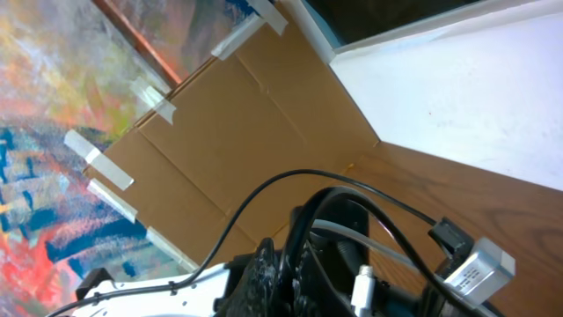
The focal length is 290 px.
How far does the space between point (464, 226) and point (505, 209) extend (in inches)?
3.20

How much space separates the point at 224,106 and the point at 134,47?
312 mm

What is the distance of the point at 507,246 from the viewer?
517 mm

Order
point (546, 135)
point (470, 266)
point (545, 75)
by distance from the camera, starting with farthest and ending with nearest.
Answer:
point (546, 135), point (545, 75), point (470, 266)

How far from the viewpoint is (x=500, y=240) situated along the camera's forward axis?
53.1cm

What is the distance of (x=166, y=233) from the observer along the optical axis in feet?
3.175

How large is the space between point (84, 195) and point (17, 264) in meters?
0.300

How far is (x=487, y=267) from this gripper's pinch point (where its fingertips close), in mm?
180

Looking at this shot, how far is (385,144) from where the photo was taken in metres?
1.030

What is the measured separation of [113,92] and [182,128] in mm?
224

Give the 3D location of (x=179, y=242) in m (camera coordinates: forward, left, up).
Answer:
(0.985, 0.343, -0.295)

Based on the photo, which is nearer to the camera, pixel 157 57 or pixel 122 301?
pixel 122 301

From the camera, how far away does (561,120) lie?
0.431 m

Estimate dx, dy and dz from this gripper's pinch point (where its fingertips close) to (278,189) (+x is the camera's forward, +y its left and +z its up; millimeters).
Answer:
(925, 2, -81)

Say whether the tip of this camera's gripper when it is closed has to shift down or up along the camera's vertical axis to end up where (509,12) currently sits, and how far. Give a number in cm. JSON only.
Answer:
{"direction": "up", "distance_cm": 23.4}

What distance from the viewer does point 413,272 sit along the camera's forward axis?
593 millimetres

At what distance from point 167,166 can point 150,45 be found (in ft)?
1.224

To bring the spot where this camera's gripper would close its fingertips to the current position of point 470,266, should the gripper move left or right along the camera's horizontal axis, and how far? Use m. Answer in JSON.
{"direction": "right", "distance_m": 0.136}

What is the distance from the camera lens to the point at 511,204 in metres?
0.569

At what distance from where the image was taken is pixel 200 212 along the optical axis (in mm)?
976

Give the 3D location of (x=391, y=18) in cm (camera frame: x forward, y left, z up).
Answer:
(62.5, -24.9, 30.5)

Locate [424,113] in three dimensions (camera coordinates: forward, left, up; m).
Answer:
(0.714, -0.366, 0.111)

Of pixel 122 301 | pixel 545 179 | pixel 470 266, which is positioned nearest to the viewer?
pixel 470 266

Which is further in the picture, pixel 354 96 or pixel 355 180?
pixel 354 96

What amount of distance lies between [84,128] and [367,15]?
853 mm

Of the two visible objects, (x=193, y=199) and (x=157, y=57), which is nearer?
(x=157, y=57)

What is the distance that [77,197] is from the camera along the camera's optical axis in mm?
882
